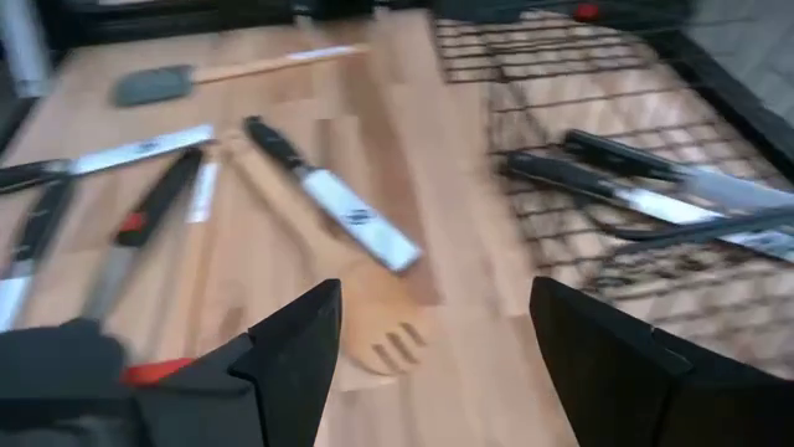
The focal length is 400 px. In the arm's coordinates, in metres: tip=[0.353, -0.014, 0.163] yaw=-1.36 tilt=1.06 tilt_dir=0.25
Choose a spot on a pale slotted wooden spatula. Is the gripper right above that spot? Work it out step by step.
Pale slotted wooden spatula: at (385, 318)
Going straight down, the gripper lands at: (442, 439)
Error right in the picture ≈ -0.035 m
Error up in the picture ≈ 0.078 m
Picture right, in the arm's axes = (cos(yaw), sin(yaw)) = (cos(-1.36), sin(-1.36)) = (0.209, -0.978)
Picture up, in the arm's axes = (-sin(yaw), cos(yaw)) = (0.978, 0.209)
Move = error right × picture right + error up × picture up = -0.035 × (0.209, -0.978) + 0.078 × (0.978, 0.209) = (0.069, 0.051) m
New position = tip + move = (0.353, -0.014) + (0.069, 0.051) = (0.422, 0.037) m
Distance to move = √(0.069² + 0.051²) = 0.086 m
Lined up (within 0.02 m)? 0.086 ≥ 0.02, so no
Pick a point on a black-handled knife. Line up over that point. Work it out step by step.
Black-handled knife: at (142, 221)
Going straight down, the gripper lands at: (442, 439)
Error right in the picture ≈ -0.232 m
Error up in the picture ≈ 0.152 m
Picture right, in the arm's axes = (cos(yaw), sin(yaw)) = (cos(-1.36), sin(-1.36)) = (0.209, -0.978)
Picture up, in the arm's axes = (-sin(yaw), cos(yaw)) = (0.978, 0.209)
Move = error right × picture right + error up × picture up = -0.232 × (0.209, -0.978) + 0.152 × (0.978, 0.209) = (0.100, 0.259) m
New position = tip + move = (0.353, -0.014) + (0.100, 0.259) = (0.453, 0.245) m
Distance to move = √(0.100² + 0.259²) = 0.278 m
Lined up already (within 0.02 m)? 0.278 ≥ 0.02, so no
